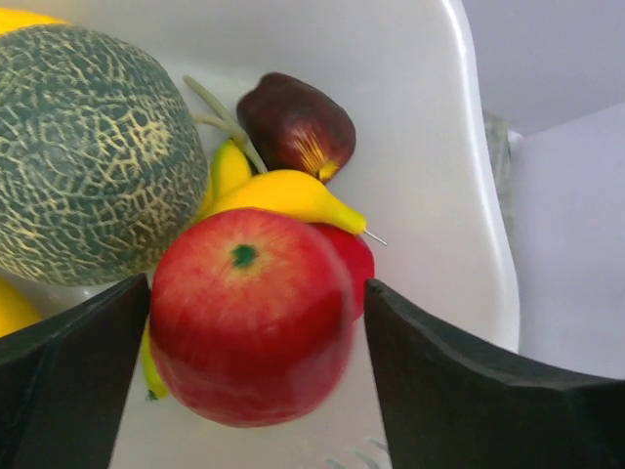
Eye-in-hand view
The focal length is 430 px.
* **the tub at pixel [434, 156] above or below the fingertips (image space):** above
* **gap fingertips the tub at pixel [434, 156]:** 7 inches
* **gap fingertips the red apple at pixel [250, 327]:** 1 inch
